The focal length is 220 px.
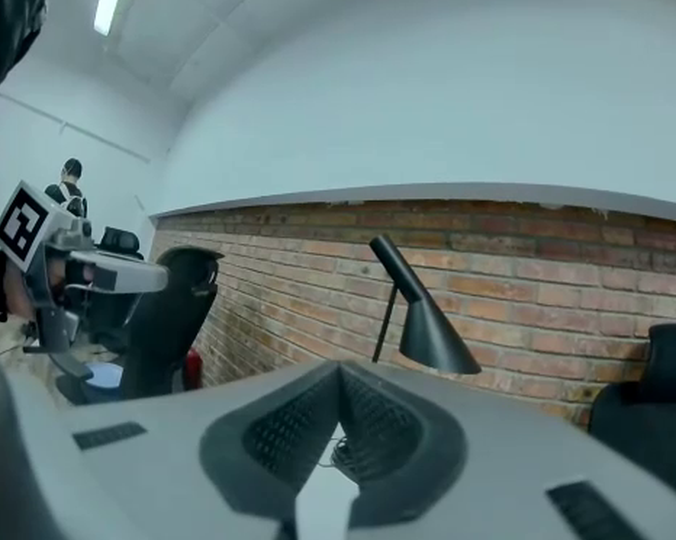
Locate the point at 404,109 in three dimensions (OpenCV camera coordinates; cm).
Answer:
(20.6, -49.1, 56.3)

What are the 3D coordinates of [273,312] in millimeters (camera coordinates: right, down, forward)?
(-265, 179, 882)

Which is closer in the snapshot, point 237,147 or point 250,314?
point 250,314

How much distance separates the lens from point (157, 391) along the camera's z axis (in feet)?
2.112

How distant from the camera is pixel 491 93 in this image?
42.5 centimetres

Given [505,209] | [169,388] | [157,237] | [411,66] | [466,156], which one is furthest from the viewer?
[157,237]

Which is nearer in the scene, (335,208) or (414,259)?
(414,259)

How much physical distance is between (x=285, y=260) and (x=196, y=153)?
1.511m

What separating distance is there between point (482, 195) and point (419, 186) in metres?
0.164

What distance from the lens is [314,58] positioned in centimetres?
89.1

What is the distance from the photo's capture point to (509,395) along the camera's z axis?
434mm

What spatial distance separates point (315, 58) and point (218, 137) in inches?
35.22

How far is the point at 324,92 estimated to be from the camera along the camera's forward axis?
77.5 centimetres

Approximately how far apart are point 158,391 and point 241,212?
951mm

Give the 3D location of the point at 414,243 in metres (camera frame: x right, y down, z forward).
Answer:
(0.227, -0.078, 0.631)

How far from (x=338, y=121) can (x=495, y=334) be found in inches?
33.01

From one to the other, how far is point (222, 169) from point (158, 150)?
2.201 meters

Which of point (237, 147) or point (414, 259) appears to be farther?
point (237, 147)

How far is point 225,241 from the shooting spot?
3.925ft

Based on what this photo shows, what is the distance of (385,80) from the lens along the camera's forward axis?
618 millimetres

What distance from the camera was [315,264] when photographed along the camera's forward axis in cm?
81.1

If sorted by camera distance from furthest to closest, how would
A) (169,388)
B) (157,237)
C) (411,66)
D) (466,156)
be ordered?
(157,237), (169,388), (411,66), (466,156)

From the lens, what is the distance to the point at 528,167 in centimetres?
37.1
